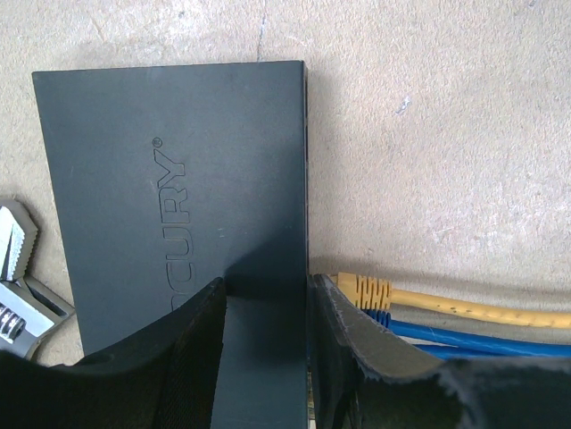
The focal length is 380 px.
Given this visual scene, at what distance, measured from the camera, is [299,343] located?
0.15 m

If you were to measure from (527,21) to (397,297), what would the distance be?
0.11 meters

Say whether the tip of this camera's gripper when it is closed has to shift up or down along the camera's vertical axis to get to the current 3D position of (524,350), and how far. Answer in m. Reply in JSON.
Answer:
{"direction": "down", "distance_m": 0.030}

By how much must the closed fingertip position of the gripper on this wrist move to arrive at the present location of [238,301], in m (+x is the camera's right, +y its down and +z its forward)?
(-0.013, 0.008, 0.002)

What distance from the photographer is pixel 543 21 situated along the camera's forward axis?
0.14m

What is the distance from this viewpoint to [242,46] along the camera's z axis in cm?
15.1

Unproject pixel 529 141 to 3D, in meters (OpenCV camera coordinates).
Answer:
(0.094, -0.028, 0.145)

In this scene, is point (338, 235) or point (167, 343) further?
point (338, 235)

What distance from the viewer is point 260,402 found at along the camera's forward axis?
162 millimetres

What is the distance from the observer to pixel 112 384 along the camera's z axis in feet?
0.15

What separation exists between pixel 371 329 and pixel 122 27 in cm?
14.9

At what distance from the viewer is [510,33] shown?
137mm

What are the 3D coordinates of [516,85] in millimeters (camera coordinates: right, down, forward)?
(86, -48, 141)

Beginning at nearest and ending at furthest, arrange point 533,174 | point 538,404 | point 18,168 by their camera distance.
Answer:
1. point 538,404
2. point 533,174
3. point 18,168

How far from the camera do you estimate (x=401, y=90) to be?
0.482 feet

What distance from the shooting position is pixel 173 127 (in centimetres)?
13.6

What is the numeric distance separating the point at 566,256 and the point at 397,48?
109mm

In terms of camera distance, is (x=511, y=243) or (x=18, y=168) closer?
(x=511, y=243)

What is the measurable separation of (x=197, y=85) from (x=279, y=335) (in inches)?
3.88

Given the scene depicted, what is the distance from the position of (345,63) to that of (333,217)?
0.201ft

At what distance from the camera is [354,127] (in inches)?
6.01

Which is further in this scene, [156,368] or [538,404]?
[156,368]

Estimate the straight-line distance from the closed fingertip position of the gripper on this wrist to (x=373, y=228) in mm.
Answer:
49

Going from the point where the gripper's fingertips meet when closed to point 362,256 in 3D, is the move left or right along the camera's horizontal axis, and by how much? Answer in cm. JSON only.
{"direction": "right", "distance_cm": 3.9}

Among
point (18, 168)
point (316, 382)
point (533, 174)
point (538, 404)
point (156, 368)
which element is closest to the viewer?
point (538, 404)

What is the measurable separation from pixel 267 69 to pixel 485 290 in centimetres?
12.8

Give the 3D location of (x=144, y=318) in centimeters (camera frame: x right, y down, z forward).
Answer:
(-5.8, 4.3, 15.8)
